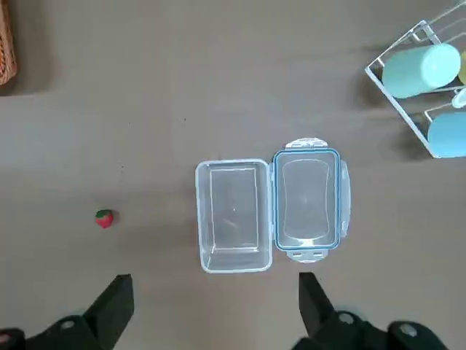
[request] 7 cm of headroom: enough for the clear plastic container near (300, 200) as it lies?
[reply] yes
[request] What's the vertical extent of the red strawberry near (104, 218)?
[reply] 2.3 cm
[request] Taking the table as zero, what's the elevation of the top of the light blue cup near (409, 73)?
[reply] 16.1 cm
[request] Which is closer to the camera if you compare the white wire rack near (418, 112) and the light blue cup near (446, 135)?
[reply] the light blue cup
